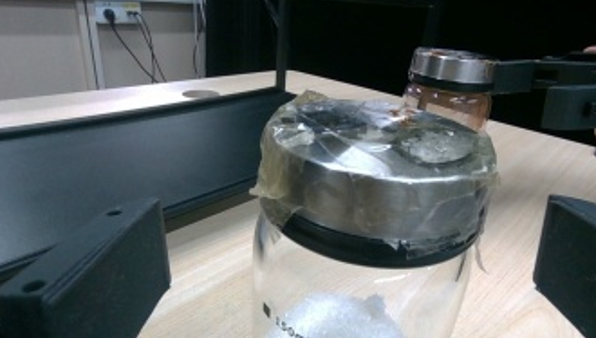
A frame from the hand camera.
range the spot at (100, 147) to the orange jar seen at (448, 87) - 11 inches
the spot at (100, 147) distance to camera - 14 inches
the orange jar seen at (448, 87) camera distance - 10 inches
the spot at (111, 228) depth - 3 inches
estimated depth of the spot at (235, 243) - 9 inches
